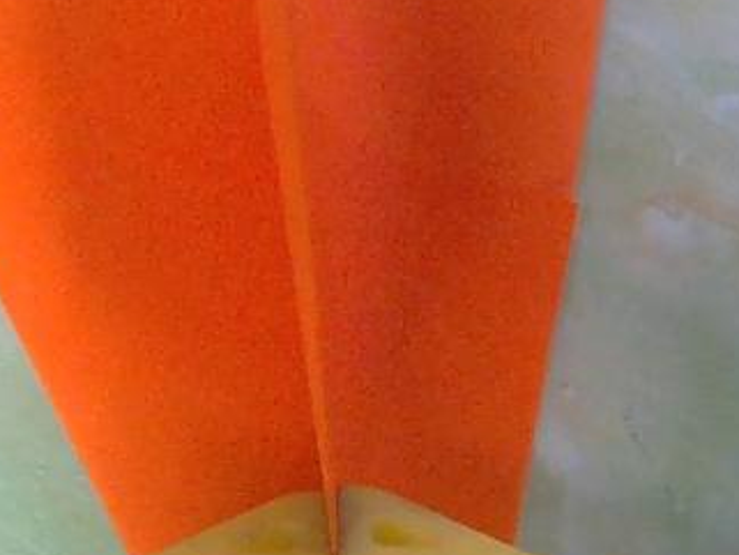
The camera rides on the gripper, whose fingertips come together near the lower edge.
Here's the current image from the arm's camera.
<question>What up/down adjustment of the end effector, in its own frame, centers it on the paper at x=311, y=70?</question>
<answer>Up: 3.6 cm</answer>
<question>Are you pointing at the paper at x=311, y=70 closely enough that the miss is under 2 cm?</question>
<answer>No</answer>
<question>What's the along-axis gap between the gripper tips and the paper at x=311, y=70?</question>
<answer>4.7 cm</answer>
